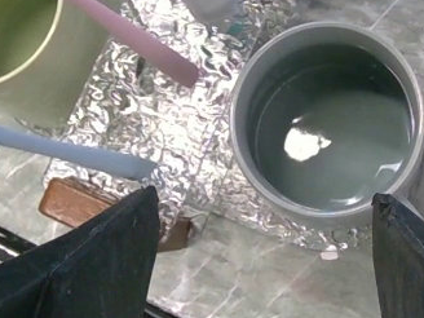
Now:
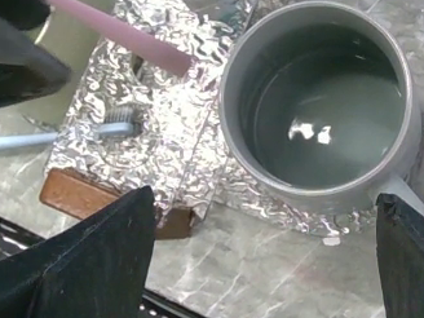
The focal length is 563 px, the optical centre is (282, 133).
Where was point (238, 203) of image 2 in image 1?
[236, 215]
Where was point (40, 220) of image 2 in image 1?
[30, 225]
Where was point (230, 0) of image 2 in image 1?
[240, 14]
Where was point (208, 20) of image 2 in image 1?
[217, 32]
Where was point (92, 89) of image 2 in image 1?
[95, 98]
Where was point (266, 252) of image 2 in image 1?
[263, 265]
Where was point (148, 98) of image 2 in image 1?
[153, 110]
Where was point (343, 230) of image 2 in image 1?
[340, 245]
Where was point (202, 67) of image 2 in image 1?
[210, 81]
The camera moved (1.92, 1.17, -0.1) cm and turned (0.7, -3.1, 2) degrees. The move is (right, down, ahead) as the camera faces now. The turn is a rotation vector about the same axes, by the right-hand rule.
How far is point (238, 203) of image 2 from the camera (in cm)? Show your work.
Match in image 1: (236, 215)
Lens distortion: small
Without the rotation = (236, 215) rotated by (-0.7, 3.1, -2) degrees = (269, 223)
Disparity in x = 269 - 238 = 31 px
Pixels from centre = 269 - 282 = -13 px
Depth = (focal length * move right - pixels from centre * move ahead) / disparity = (563 * 1.92 - (-13) * (-0.1)) / 31 = (1080.96 - 1.3) / 31 = 1079.66 / 31 = 34.8 cm
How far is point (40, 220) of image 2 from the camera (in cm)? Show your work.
Match in image 1: (30, 225)
Lens distortion: small
Without the rotation = (30, 225) rotated by (-0.7, 3.1, -2) degrees = (69, 238)
Disparity in x = 69 - 40 = 29 px
Pixels from centre = 69 - 282 = -213 px
Depth = (focal length * move right - pixels from centre * move ahead) / disparity = (563 * 1.92 - (-213) * (-0.1)) / 29 = (1080.96 - 21.3) / 29 = 1059.66 / 29 = 36.5 cm
